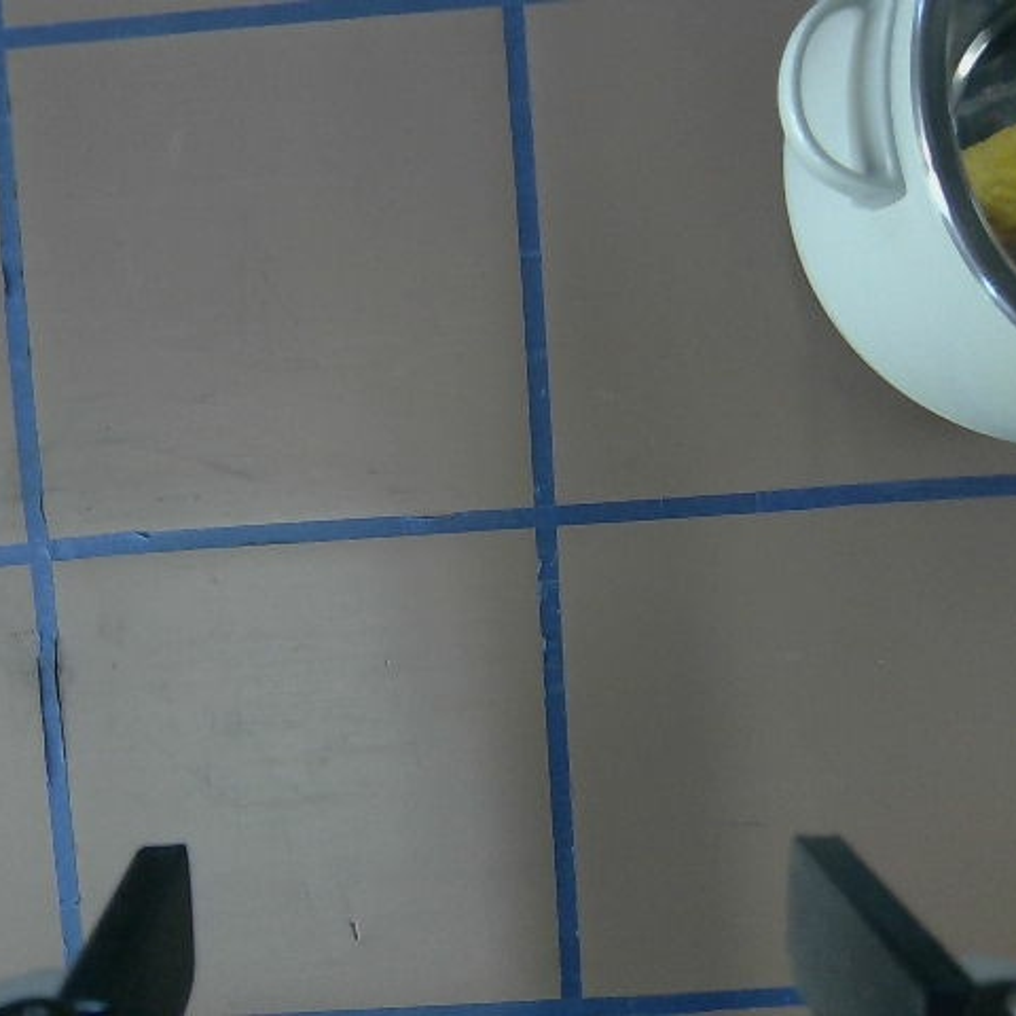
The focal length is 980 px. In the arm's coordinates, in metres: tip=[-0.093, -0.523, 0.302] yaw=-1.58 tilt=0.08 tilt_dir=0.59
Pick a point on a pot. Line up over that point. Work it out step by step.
Pot: pixel (957, 305)
Spot straight below the gripper: (460, 605)
Offset right in the image ≈ 0.168 m
Offset up in the image ≈ 0.118 m
Image right, in the arm's axes = (cos(yaw), sin(yaw)) = (cos(-1.58), sin(-1.58)) = (-0.009, -1.000)
Image up, in the arm's axes = (-sin(yaw), cos(yaw)) = (1.000, -0.009)
Move = offset right × image right + offset up × image up = 0.168 × (-0.009, -1.000) + 0.118 × (1.000, -0.009) = (0.116, -0.169) m
Target = tip + move = (-0.093, -0.523) + (0.116, -0.169) = (0.023, -0.692) m
Distance to move = √(0.116² + (-0.169)²) = 0.205 m
Lined up before moving (within 0.02 m)? 0.205 ≥ 0.02, so no
